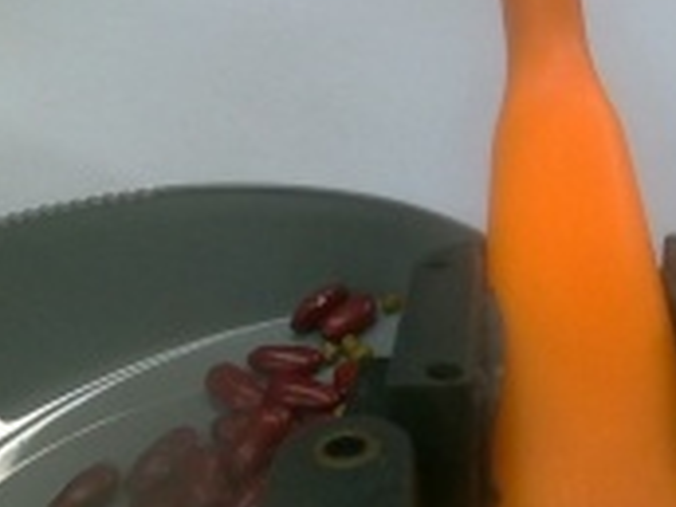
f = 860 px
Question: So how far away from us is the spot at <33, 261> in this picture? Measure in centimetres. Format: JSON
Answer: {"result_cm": 19.1}

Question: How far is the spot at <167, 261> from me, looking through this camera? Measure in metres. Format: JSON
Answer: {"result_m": 0.201}

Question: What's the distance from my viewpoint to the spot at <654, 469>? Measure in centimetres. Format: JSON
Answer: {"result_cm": 7.6}

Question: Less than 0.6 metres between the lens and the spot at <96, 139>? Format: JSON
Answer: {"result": true}

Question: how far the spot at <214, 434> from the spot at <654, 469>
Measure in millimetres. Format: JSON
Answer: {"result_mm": 118}

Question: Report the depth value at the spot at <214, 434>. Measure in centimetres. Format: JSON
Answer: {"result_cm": 18.0}

